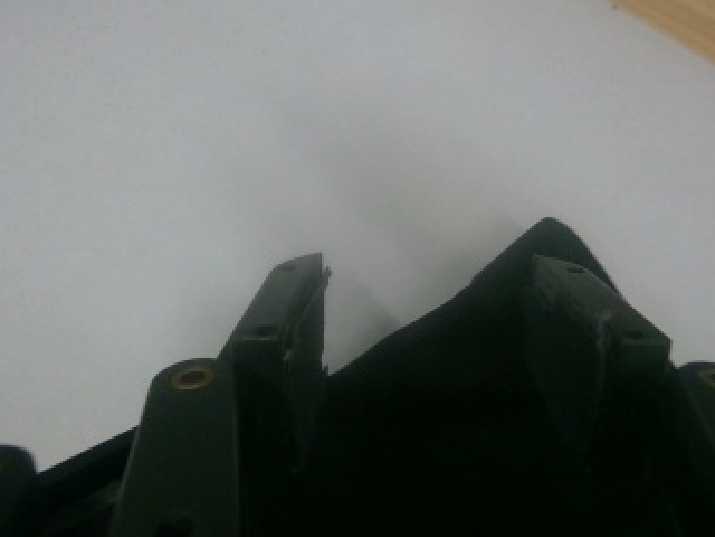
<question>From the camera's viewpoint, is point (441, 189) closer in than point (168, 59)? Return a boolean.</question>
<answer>True</answer>
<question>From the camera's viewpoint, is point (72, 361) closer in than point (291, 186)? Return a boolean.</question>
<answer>True</answer>
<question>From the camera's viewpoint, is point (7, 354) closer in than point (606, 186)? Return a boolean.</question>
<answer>True</answer>
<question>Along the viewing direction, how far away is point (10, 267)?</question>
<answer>13.5 cm</answer>
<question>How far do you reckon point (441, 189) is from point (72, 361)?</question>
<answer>11.1 cm</answer>
